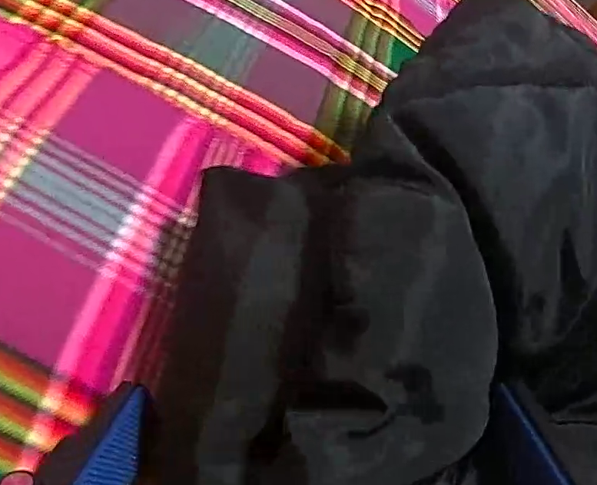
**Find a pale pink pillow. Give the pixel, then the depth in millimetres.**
not visible

**Compute the depth of pixel 36,18 in camera coordinates.**
around 146 mm

